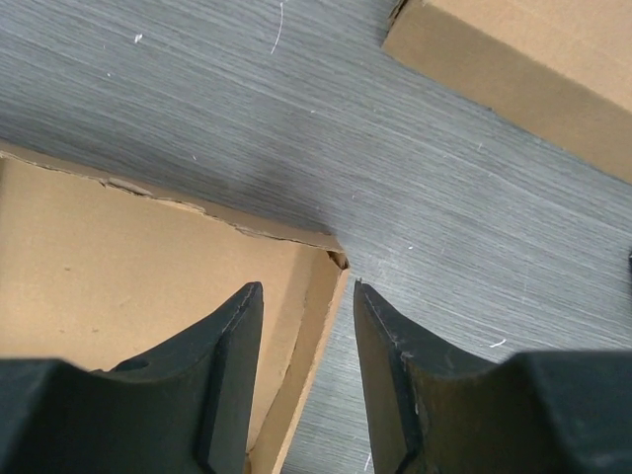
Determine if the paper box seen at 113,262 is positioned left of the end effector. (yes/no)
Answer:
yes
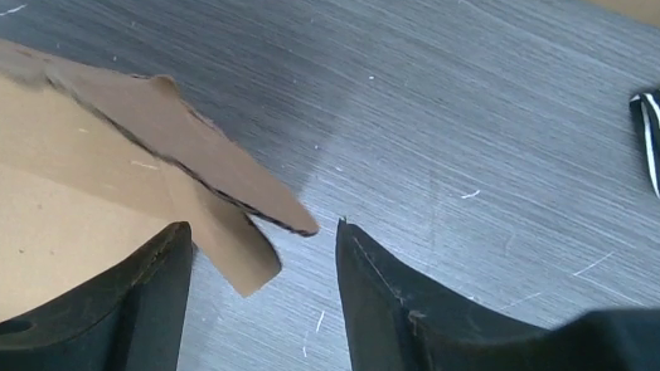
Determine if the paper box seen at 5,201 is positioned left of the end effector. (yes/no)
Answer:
yes
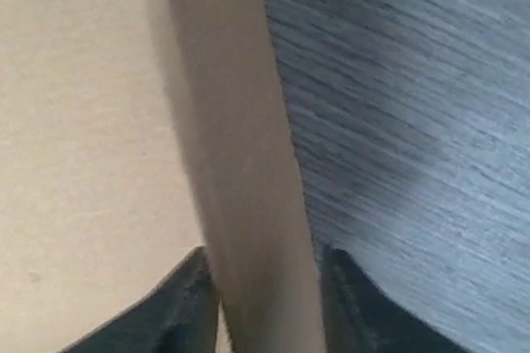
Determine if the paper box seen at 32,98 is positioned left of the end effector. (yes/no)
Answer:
yes
